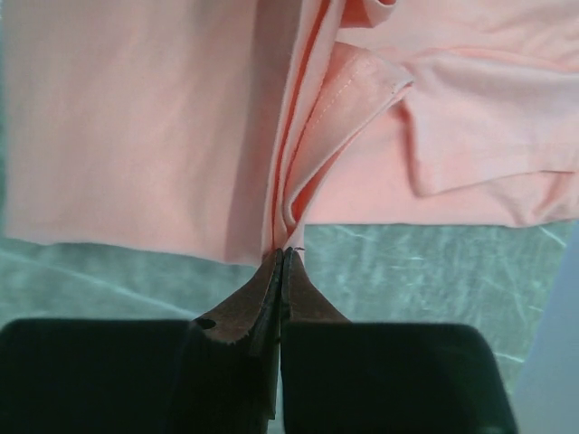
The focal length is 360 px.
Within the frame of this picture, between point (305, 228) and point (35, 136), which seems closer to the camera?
point (35, 136)

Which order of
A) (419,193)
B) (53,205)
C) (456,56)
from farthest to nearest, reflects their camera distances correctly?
(419,193), (456,56), (53,205)

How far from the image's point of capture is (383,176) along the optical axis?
0.881 ft

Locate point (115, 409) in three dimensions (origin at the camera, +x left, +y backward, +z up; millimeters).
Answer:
(15, -29, -16)

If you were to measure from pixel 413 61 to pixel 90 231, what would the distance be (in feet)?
0.717

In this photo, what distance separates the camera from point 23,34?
0.497 feet

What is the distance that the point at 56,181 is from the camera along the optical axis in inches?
6.61

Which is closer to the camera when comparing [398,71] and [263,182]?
[398,71]

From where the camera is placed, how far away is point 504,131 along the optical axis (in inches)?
11.54

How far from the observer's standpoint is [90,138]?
0.552 feet

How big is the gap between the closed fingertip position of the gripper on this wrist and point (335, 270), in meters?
0.135

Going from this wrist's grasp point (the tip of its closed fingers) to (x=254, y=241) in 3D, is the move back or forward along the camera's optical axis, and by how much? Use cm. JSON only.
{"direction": "forward", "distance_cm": 3.6}

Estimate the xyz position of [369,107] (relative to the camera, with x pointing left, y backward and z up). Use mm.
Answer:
(-30, -147, 45)

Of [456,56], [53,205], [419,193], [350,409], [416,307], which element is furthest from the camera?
[416,307]

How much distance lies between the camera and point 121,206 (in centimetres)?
17.8

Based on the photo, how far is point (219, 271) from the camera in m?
0.239

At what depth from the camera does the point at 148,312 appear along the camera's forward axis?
228mm

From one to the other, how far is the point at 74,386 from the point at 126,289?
0.209m

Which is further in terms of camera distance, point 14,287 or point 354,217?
point 354,217

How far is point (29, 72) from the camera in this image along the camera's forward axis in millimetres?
156

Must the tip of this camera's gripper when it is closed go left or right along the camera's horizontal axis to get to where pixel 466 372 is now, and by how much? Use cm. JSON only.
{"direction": "right", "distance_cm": 2.0}

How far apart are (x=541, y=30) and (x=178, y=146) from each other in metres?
0.307

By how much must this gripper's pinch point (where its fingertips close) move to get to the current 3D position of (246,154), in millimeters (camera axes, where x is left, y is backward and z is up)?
(21, -38, 51)

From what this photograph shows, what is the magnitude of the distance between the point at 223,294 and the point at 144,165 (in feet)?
0.354

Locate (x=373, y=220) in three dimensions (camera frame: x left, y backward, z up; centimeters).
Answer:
(-5.9, -27.4, -0.4)

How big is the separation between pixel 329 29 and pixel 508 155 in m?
0.232

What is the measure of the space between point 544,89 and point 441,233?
0.137 meters
